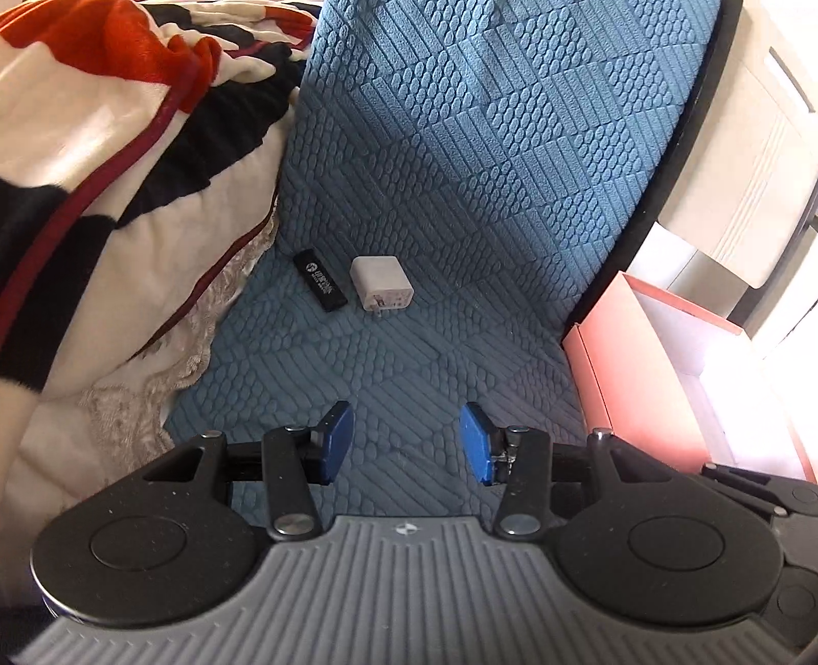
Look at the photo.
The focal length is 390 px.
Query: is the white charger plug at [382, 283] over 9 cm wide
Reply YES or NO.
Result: NO
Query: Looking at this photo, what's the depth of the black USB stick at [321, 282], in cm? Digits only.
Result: 38.6
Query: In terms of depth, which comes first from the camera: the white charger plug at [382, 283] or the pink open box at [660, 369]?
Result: pink open box
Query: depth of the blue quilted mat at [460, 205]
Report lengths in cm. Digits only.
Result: 38.0
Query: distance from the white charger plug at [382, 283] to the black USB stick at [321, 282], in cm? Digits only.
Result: 6.3
